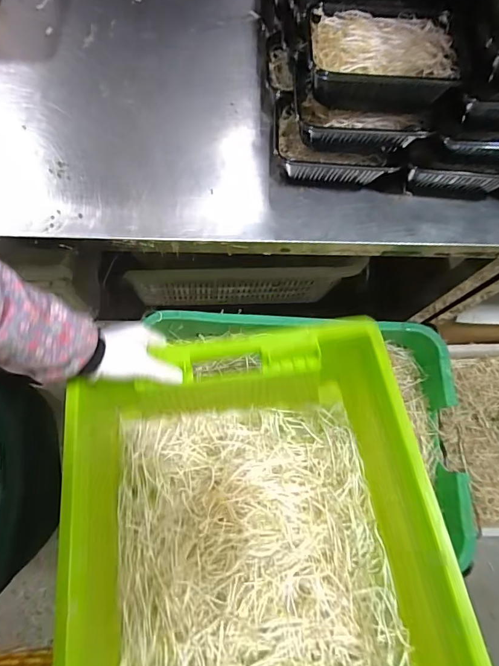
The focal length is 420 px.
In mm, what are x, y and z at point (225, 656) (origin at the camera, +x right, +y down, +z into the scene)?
(-32, 397, 558)

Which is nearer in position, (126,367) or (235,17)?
(126,367)

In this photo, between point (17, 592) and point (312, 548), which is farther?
point (17, 592)

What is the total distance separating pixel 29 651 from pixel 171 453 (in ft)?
2.88

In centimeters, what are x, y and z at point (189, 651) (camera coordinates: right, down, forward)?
(-7.8, 39.6, 56.0)

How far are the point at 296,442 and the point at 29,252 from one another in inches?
24.61

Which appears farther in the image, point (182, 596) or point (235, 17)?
point (235, 17)

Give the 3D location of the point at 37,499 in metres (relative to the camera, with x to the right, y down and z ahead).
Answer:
(-0.329, 0.253, 0.651)

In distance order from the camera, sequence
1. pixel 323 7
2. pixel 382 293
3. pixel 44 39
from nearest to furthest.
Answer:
pixel 323 7 → pixel 44 39 → pixel 382 293

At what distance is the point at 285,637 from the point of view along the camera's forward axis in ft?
1.85

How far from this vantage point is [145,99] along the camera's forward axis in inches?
25.84

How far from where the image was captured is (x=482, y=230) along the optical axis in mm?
650

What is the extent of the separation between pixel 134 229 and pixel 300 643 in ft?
1.91

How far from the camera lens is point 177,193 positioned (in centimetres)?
62.6

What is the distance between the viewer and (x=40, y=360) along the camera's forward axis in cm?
44.3

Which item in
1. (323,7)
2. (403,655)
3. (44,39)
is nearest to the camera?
(323,7)

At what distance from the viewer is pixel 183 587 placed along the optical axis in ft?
1.91

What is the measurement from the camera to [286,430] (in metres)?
0.67

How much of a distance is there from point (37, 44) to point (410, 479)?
35.62 inches

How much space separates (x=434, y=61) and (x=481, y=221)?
0.27 metres

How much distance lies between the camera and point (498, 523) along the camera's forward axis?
3.503 feet

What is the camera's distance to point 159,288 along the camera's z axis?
3.415 ft

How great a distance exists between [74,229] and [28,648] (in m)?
1.12
